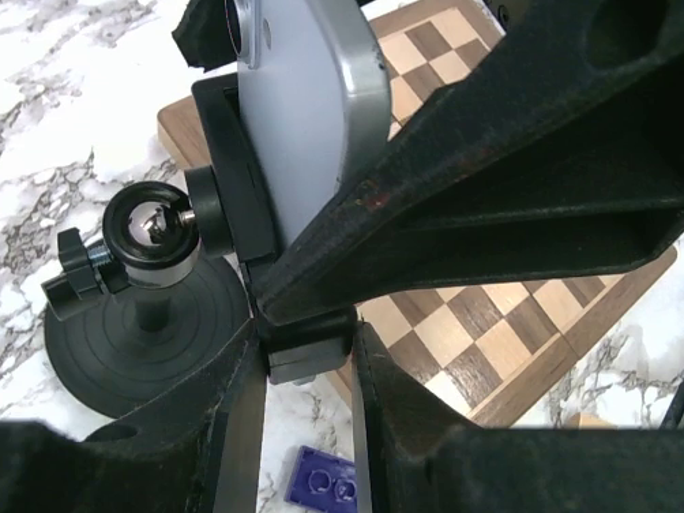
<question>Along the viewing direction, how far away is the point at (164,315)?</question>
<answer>I'd say 295 mm.</answer>
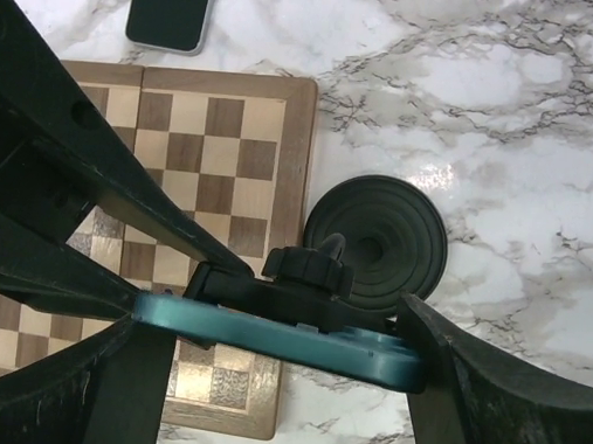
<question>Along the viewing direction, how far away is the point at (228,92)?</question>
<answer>I'd say 371 mm.</answer>
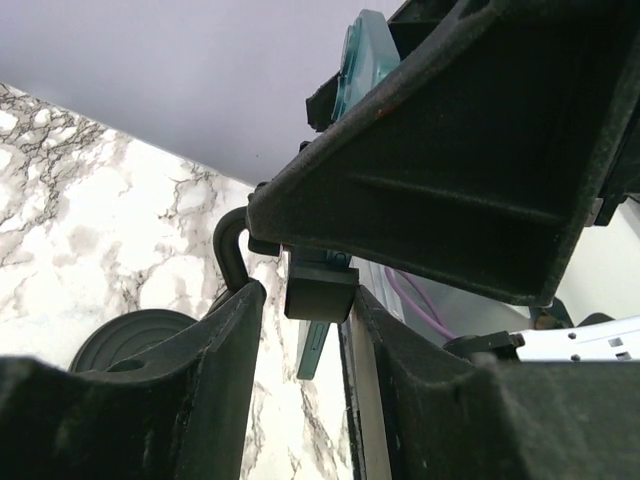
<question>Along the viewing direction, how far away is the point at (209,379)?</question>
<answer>I'd say 77 mm.</answer>
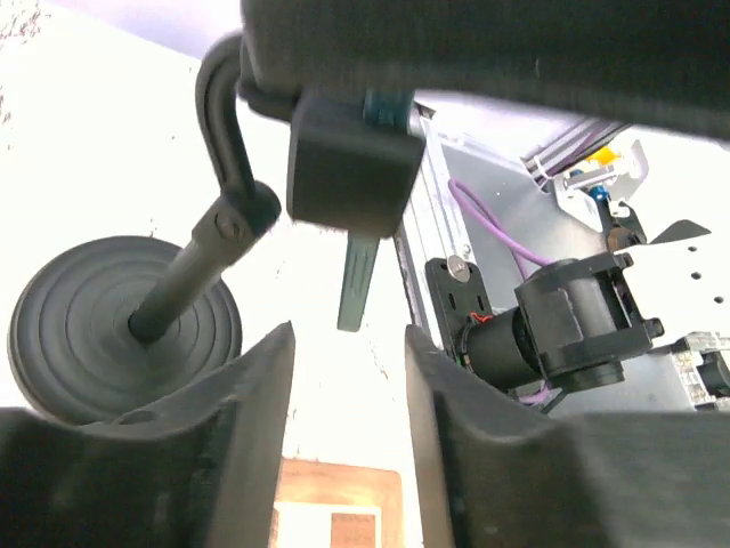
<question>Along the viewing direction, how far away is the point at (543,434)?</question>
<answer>I'd say 37 mm.</answer>
